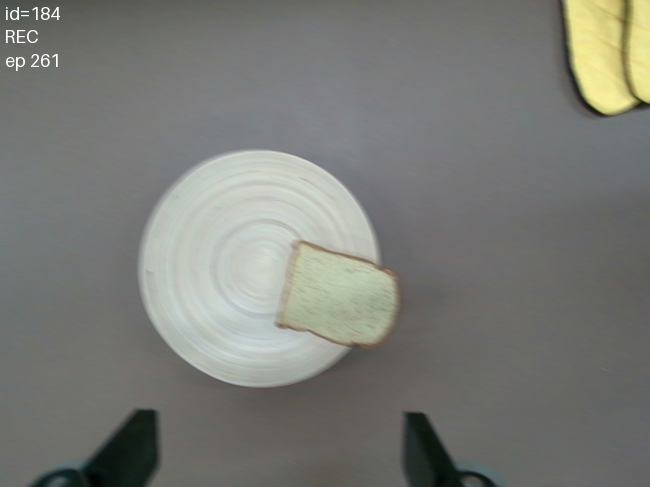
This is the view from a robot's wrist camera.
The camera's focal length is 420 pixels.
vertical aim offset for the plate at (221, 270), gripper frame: Up 18 mm.
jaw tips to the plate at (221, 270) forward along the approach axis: 387 mm.
